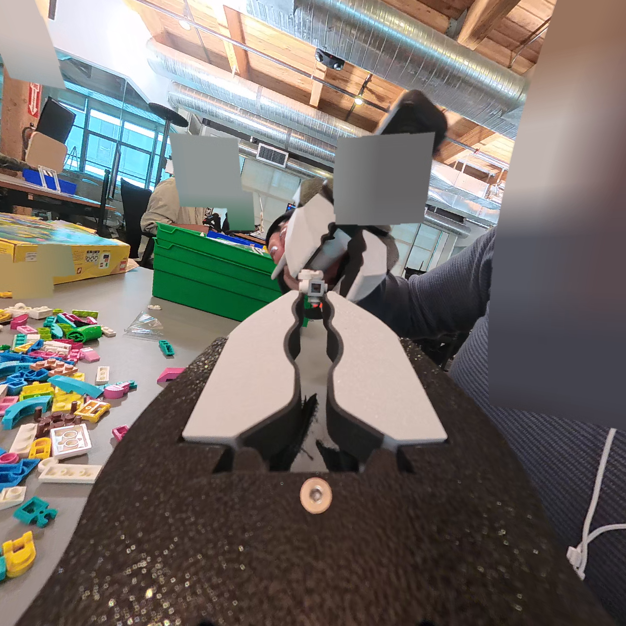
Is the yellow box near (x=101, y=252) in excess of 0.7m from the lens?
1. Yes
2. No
2.
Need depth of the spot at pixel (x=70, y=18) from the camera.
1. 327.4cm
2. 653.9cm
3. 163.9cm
1.
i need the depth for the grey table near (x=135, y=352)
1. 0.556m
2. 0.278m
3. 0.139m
2.
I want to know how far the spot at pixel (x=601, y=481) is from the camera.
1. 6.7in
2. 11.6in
1.
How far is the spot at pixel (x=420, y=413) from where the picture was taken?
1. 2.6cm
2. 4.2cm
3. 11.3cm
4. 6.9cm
4.
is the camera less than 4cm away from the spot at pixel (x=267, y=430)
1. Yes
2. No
2.
